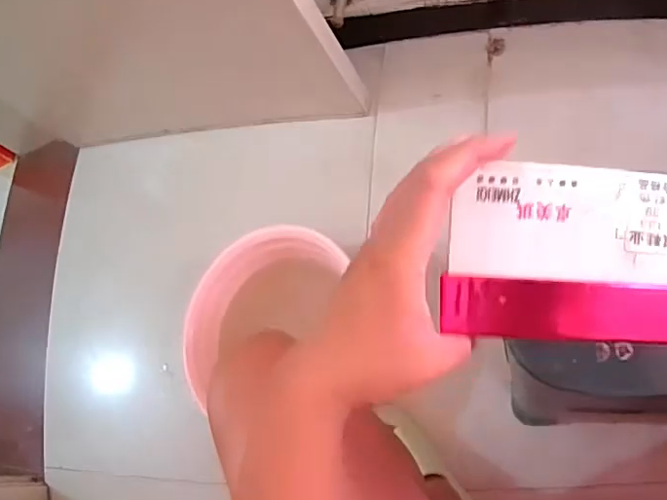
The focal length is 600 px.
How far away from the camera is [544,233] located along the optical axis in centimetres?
29.2

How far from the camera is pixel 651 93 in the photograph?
2.786 ft

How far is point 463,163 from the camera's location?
270mm

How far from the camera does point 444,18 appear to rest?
1016mm

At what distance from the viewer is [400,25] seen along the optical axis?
1042 mm

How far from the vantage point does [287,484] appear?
0.290 meters

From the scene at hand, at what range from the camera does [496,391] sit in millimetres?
815

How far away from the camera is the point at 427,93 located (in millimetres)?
1051

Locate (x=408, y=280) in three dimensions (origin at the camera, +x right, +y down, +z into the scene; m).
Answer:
(0.035, 0.014, 0.279)

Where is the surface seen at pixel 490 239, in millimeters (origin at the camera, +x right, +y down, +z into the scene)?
(80, -6, 300)

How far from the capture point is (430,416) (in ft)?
2.776
